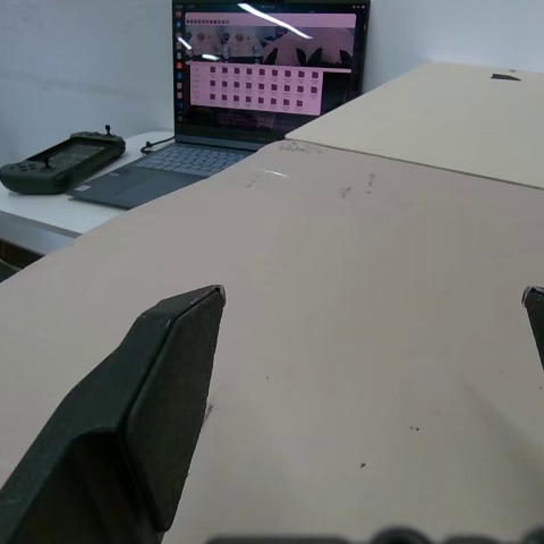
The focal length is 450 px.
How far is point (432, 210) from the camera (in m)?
0.251
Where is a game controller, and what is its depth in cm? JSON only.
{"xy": [58, 163], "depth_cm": 62.3}
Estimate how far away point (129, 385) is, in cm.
6.3
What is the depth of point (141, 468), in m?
0.061
